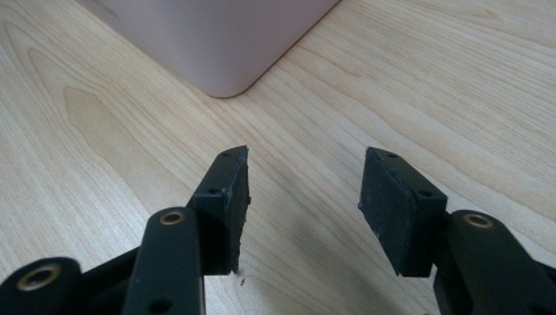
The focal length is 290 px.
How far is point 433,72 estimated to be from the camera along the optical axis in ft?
0.561

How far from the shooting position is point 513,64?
16.8 centimetres

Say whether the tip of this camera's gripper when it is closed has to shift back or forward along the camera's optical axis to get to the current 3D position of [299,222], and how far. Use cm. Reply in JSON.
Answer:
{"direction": "forward", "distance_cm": 2.7}

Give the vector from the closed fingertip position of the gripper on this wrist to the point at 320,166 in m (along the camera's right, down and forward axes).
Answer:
(0.014, -0.002, 0.039)

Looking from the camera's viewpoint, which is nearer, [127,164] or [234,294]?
[234,294]

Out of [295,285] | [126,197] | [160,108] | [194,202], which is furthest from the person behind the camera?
[160,108]

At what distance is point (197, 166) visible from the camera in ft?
0.520

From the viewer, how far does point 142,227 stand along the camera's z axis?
0.146m

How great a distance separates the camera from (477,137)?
0.150 meters

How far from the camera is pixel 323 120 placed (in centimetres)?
16.4

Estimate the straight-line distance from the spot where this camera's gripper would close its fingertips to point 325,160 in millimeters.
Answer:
44

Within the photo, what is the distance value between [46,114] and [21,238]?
0.265ft

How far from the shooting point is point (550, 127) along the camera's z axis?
0.149m

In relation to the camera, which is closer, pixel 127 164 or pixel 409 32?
pixel 127 164

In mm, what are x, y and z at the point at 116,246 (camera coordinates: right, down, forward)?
(-81, 45, 143)

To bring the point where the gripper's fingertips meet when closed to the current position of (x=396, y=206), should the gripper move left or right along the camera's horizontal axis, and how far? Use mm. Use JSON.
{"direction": "right", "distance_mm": 24}

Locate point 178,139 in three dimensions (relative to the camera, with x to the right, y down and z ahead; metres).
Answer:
(-0.058, -0.010, 0.167)

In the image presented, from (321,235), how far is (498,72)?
0.470 feet

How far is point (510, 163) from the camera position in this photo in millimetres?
142

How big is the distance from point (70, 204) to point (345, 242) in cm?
14.8

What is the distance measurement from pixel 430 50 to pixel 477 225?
0.149 meters

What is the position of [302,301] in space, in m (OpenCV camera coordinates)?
(0.011, 0.063, 0.124)

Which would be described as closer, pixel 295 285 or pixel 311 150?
pixel 295 285

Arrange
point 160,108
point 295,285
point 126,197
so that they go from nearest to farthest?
point 295,285 → point 126,197 → point 160,108

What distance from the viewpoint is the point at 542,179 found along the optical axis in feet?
0.451

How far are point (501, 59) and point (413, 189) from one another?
0.155m

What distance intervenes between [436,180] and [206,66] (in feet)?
0.433
